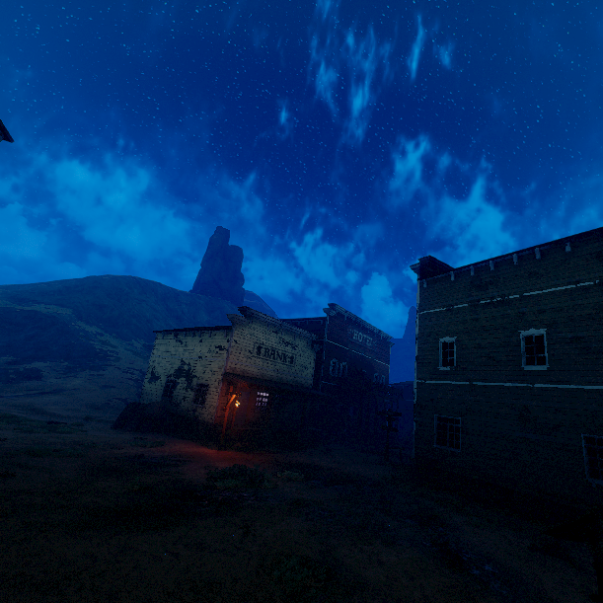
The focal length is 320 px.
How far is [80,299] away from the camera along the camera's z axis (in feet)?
184

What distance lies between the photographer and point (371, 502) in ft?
37.2

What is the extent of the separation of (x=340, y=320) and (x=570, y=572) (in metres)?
26.3

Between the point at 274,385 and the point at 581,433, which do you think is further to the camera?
the point at 274,385

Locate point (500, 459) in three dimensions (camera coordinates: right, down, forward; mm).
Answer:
(8436, 6695, 13207)

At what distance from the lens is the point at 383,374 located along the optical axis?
40880mm

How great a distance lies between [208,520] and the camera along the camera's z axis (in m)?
7.77

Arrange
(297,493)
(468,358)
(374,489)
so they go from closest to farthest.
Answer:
(297,493)
(374,489)
(468,358)

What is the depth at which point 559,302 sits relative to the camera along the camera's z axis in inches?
512

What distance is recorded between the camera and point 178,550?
625 cm

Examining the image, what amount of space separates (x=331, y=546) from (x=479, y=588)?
10.2ft

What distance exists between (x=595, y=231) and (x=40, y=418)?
1183 inches

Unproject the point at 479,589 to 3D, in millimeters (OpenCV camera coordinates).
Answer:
(3656, 5932, 6400)

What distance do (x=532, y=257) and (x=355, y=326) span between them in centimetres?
2257

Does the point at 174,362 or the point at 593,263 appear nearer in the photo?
the point at 593,263

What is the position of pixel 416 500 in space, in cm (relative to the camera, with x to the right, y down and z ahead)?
(458, 790, 1237)

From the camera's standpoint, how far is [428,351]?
57.6 feet

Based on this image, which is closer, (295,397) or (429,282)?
(429,282)

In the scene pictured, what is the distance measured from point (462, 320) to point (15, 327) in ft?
174

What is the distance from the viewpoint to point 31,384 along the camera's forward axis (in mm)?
31675

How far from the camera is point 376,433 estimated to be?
31574mm

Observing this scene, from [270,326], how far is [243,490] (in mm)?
14997

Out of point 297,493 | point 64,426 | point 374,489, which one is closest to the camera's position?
point 297,493
